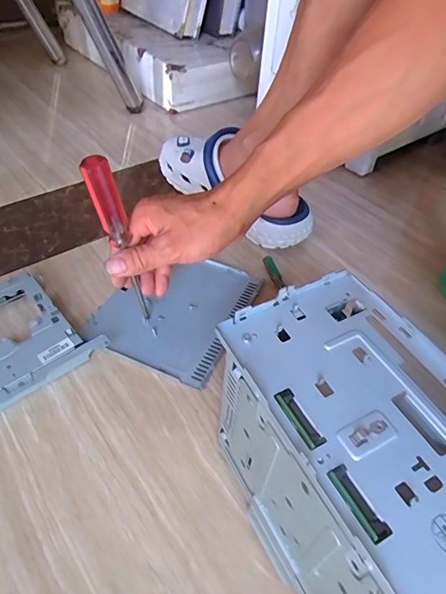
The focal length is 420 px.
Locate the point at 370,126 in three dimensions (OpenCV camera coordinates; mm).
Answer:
(118, -136, 337)

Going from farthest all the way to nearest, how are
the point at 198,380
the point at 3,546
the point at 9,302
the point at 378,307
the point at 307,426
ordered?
the point at 9,302, the point at 198,380, the point at 3,546, the point at 378,307, the point at 307,426

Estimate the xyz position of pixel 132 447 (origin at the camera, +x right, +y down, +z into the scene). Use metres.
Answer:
(-0.079, 0.131, 0.367)

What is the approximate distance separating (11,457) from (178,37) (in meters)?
0.932

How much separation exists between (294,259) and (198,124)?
484 mm

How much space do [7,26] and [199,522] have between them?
135.8 cm

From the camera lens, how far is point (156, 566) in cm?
31.6

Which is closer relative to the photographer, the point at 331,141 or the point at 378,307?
the point at 378,307

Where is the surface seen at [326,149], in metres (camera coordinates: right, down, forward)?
(0.086, -0.123, 0.351)

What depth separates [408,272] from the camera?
22.37 inches

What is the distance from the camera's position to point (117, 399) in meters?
0.391

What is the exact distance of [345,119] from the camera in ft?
1.096

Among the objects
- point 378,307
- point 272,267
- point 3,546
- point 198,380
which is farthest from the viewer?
point 272,267

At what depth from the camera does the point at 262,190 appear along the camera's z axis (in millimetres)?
369

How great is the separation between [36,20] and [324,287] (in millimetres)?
1003

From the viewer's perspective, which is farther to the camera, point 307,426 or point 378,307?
point 378,307

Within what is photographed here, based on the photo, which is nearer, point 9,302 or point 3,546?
point 3,546

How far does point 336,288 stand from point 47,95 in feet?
3.088

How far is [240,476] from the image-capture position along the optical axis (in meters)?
0.333

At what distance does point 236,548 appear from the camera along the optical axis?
1.081 feet

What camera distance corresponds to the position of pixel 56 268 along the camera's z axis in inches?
20.97

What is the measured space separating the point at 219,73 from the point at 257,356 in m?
0.802

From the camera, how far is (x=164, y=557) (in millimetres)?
319
